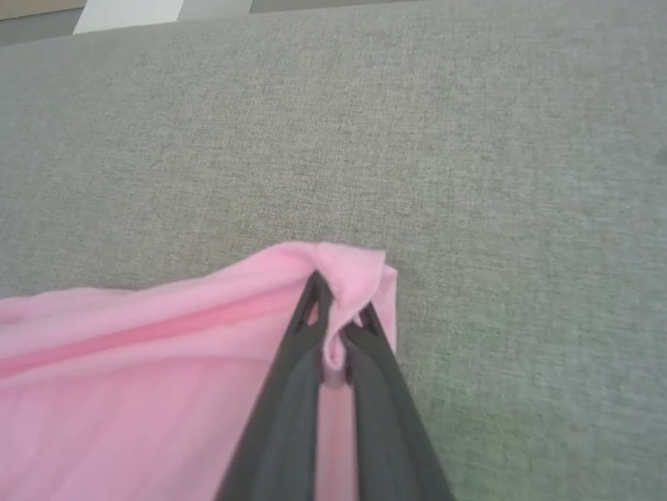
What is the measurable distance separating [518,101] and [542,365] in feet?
0.306

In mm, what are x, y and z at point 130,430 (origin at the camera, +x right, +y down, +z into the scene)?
(-72, 64, 123)

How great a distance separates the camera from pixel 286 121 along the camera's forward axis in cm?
15.2

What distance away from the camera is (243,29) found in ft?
0.578

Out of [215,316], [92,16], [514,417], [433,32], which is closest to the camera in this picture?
[514,417]

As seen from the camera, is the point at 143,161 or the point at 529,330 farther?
the point at 143,161

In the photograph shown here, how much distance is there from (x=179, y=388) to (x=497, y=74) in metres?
0.168

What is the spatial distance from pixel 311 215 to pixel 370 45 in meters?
0.084

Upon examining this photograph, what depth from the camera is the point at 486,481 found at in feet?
0.341

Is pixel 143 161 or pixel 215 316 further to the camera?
pixel 143 161

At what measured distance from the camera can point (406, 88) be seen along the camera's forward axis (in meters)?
0.145

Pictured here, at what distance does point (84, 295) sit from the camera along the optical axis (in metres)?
0.147

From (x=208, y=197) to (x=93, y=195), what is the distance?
63 millimetres

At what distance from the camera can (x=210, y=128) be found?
16.0cm

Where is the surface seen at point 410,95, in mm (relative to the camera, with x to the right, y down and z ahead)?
(31, -63, 143)

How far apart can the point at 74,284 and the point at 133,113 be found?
8.9 cm

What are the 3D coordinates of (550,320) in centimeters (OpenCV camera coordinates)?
(6.7, 2.2, 11.1)

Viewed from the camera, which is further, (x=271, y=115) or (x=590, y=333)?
(x=271, y=115)

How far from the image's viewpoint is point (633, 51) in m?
0.132

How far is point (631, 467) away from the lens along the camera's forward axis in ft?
0.322

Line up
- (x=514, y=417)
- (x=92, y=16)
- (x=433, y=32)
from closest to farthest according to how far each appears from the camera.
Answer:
(x=514, y=417) → (x=433, y=32) → (x=92, y=16)

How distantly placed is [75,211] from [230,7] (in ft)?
1.756

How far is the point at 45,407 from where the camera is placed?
131mm
